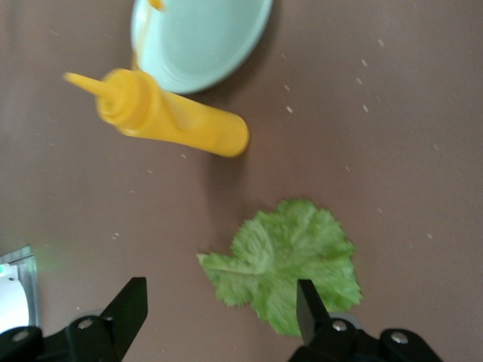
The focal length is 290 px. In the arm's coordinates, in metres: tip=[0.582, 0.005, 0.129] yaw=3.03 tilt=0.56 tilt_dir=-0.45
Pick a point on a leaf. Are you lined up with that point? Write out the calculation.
Leaf: pixel (289, 244)
Going straight down, the gripper lands at: (298, 252)
Offset right in the picture ≈ -0.009 m
Offset up in the picture ≈ 0.007 m
Picture right, in the arm's axes = (cos(yaw), sin(yaw)) = (cos(3.03), sin(3.03)) = (-0.994, 0.111)
Picture up, in the arm's axes = (-sin(yaw), cos(yaw)) = (-0.111, -0.994)
Move = offset right · picture right + offset up · picture up = -0.009 · (-0.994, 0.111) + 0.007 · (-0.111, -0.994) = (0.008, -0.008) m
New position = tip + move = (0.582, 0.005) + (0.008, -0.008) = (0.590, -0.003) m
Length of the move = √(0.008² + (-0.008)²) = 0.011 m
Lined up (within 0.02 m)? 0.011 < 0.02, so yes
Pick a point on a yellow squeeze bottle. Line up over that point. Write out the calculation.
Yellow squeeze bottle: pixel (143, 111)
Going straight down, the gripper lands at: (298, 252)
Offset right in the picture ≈ -0.062 m
Offset up in the picture ≈ 0.112 m
Picture right, in the arm's axes = (cos(yaw), sin(yaw)) = (cos(3.03), sin(3.03)) = (-0.994, 0.111)
Picture up, in the arm's axes = (-sin(yaw), cos(yaw)) = (-0.111, -0.994)
Move = offset right · picture right + offset up · picture up = -0.062 · (-0.994, 0.111) + 0.112 · (-0.111, -0.994) = (0.049, -0.118) m
New position = tip + move = (0.582, 0.005) + (0.049, -0.118) = (0.631, -0.113) m
Length of the move = √(0.049² + (-0.118)²) = 0.128 m
Already lined up (within 0.02 m)? 0.128 ≥ 0.02, so no
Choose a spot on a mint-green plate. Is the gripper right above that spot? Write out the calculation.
Mint-green plate: pixel (198, 41)
Going straight down, the gripper lands at: (298, 252)
Offset right in the picture ≈ -0.120 m
Offset up in the picture ≈ 0.242 m
Picture right, in the arm's axes = (cos(yaw), sin(yaw)) = (cos(3.03), sin(3.03)) = (-0.994, 0.111)
Picture up, in the arm's axes = (-sin(yaw), cos(yaw)) = (-0.111, -0.994)
Move = offset right · picture right + offset up · picture up = -0.120 · (-0.994, 0.111) + 0.242 · (-0.111, -0.994) = (0.092, -0.254) m
New position = tip + move = (0.582, 0.005) + (0.092, -0.254) = (0.674, -0.249) m
Length of the move = √(0.092² + (-0.254)²) = 0.270 m
Lined up (within 0.02 m)? 0.270 ≥ 0.02, so no
